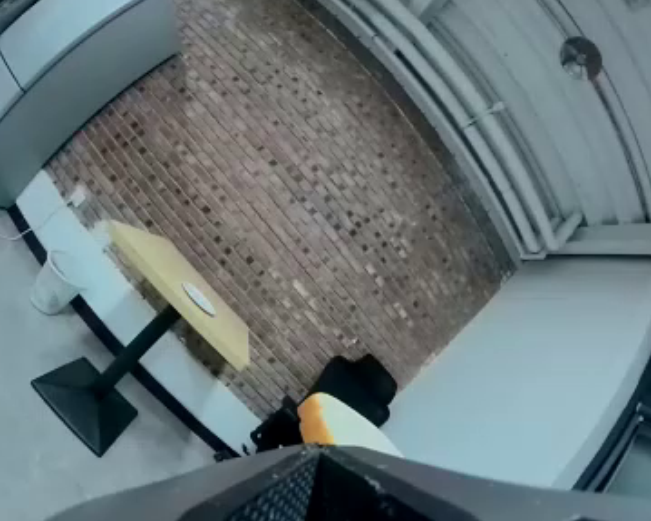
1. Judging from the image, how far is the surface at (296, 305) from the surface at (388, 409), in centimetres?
About 89 cm, straight-line.
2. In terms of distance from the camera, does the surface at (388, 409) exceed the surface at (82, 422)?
Yes.
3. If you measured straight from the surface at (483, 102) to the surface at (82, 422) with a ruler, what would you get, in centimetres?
~265 cm
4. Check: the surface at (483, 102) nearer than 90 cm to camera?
No.
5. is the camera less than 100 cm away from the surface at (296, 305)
No.
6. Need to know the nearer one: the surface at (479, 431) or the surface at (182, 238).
Closer: the surface at (479, 431)
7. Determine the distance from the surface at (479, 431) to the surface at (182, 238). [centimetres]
I get 196 cm.
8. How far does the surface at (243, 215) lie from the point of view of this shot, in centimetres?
Around 160 cm.
